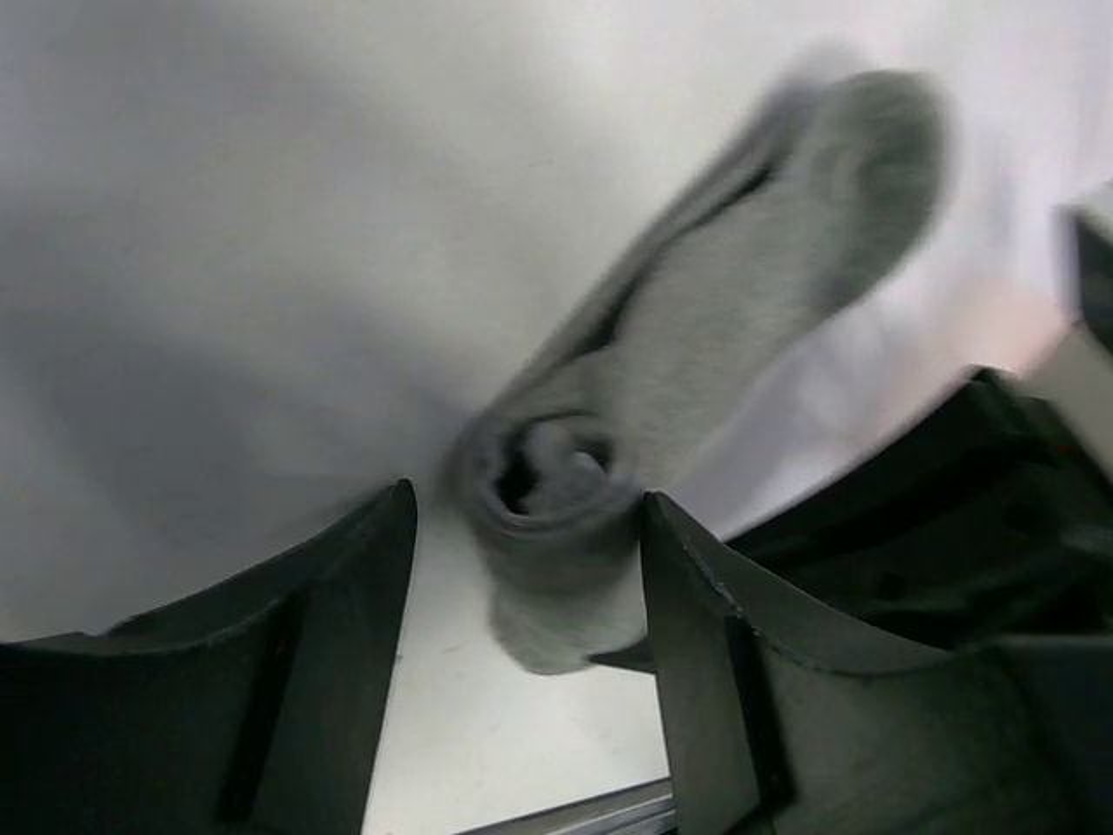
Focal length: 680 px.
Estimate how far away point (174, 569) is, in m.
0.129
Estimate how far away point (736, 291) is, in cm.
17.4
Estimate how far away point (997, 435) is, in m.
0.160
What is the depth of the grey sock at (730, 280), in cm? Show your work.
Actual size ≈ 17.9 cm
Edges: (492, 623), (876, 72)
Size in the image = sqrt((876 - 492)^2 + (623 - 72)^2) = 672 px
Depth = focal length * actual size / size in the image = 680 * 17.9 / 672 = 18.1 cm
